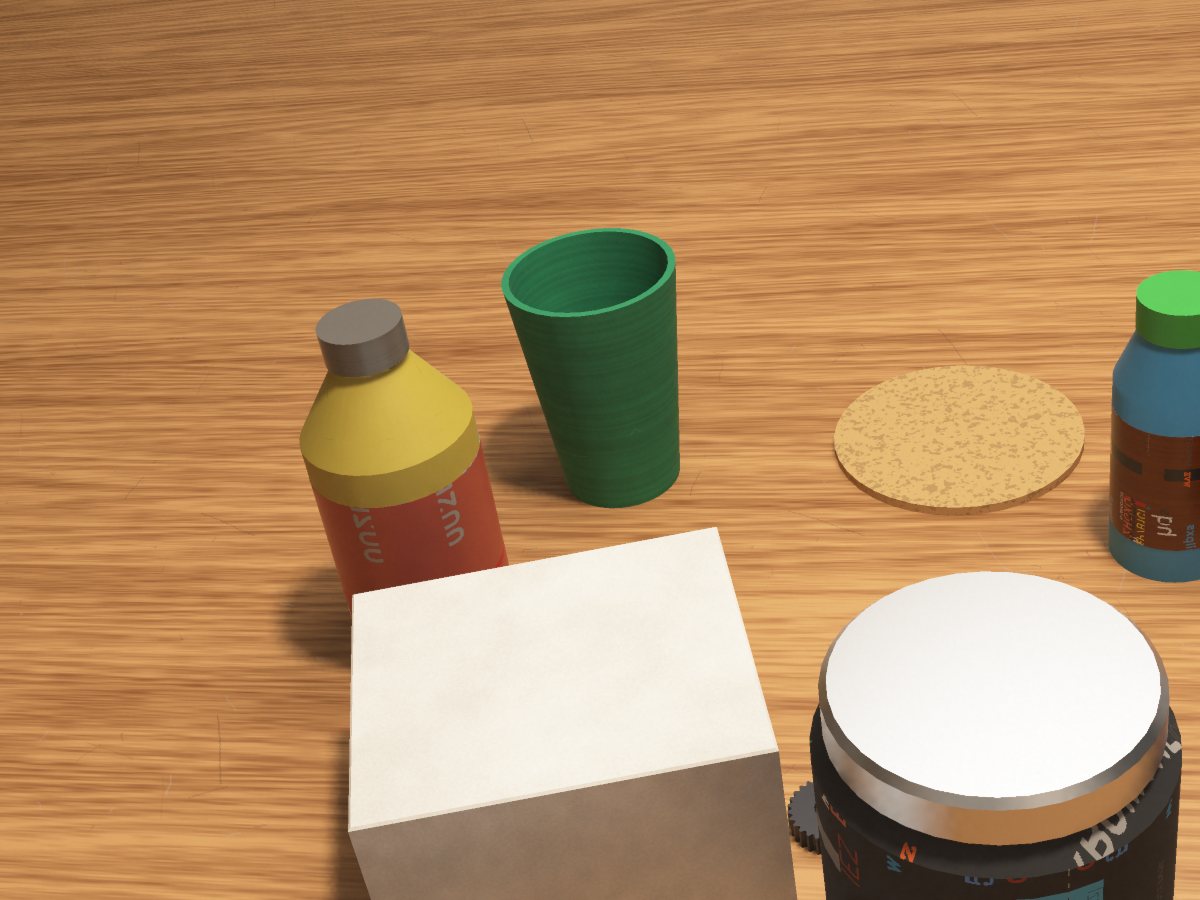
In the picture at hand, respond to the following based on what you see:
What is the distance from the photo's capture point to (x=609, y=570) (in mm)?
564

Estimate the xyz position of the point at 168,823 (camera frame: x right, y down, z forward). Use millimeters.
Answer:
(-151, 131, 601)

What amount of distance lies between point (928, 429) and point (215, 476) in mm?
318

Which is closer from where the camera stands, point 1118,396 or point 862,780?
point 862,780

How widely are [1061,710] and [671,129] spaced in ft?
2.19

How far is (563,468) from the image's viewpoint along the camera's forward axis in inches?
28.24

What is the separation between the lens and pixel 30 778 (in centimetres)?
63.0

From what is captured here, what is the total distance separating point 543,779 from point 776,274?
416mm

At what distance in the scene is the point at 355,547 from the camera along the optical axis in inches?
23.94

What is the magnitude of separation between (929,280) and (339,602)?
1.077ft

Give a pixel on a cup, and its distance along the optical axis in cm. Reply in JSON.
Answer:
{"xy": [603, 358], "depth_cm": 66.0}

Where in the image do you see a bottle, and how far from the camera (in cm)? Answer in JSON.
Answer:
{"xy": [395, 459], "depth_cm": 58.5}

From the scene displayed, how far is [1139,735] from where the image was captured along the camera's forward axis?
38.0 cm

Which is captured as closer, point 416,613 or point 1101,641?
point 1101,641

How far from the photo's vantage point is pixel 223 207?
3.319 ft

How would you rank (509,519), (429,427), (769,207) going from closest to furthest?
(429,427), (509,519), (769,207)

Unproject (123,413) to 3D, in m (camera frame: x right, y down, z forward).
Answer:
(-0.232, -0.018, 0.835)

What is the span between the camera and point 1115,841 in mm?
380

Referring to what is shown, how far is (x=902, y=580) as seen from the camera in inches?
25.51
